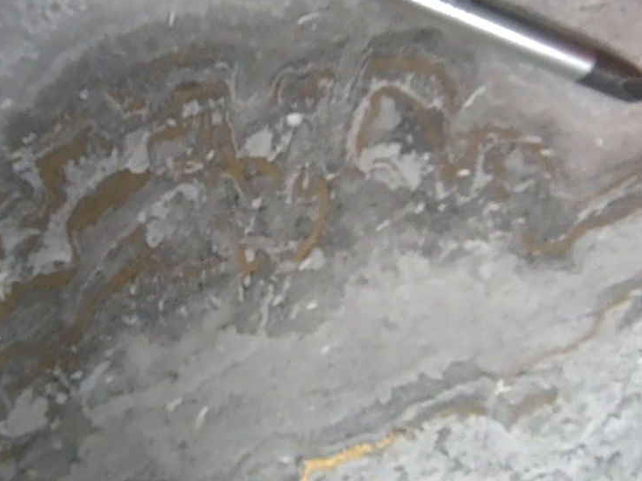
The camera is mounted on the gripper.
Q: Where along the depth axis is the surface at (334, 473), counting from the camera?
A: From where the picture was taken, the surface at (334, 473) is about 10.5 centimetres away.
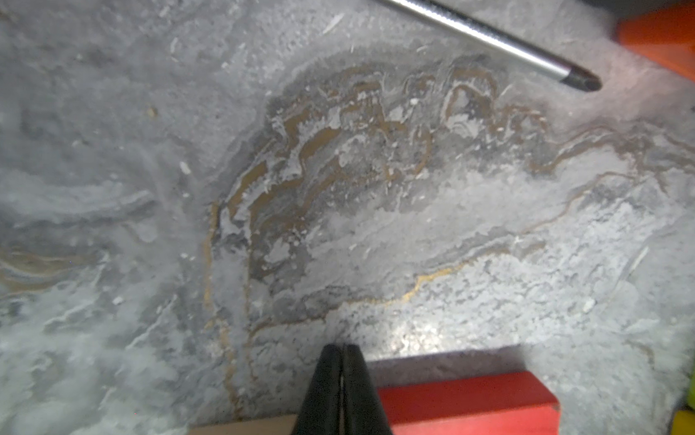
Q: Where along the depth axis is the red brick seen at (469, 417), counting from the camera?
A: From where the picture was taken, the red brick seen at (469, 417) is about 9.3 centimetres away.
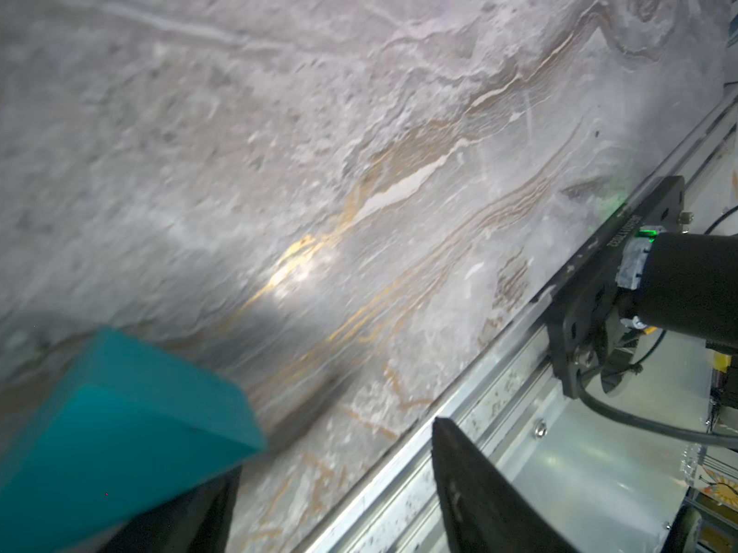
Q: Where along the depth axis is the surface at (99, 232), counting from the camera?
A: From where the picture was taken, the surface at (99, 232) is about 6.5 centimetres away.
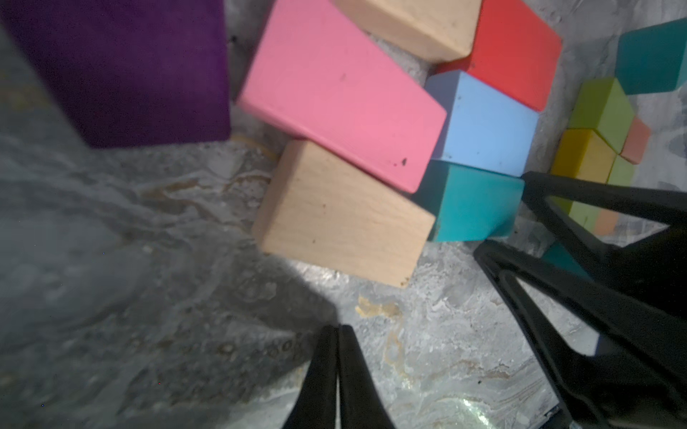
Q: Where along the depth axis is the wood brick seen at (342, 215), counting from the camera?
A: From where the picture was taken, the wood brick seen at (342, 215) is about 7.1 centimetres away.
